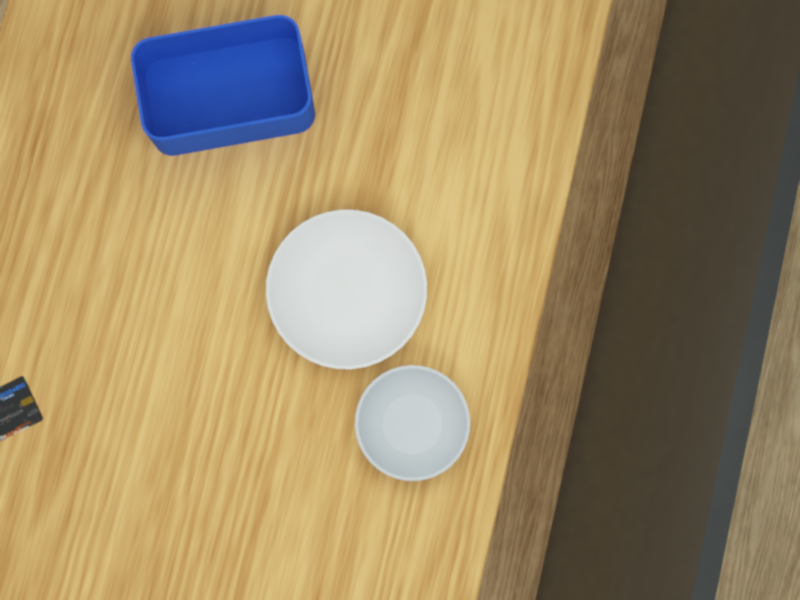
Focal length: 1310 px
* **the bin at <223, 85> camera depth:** 1.46 m
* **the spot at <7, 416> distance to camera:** 1.41 m
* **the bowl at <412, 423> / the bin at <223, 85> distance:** 0.43 m
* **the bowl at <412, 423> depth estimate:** 1.41 m
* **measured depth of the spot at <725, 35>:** 1.65 m
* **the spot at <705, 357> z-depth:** 1.31 m
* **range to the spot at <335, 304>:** 1.42 m
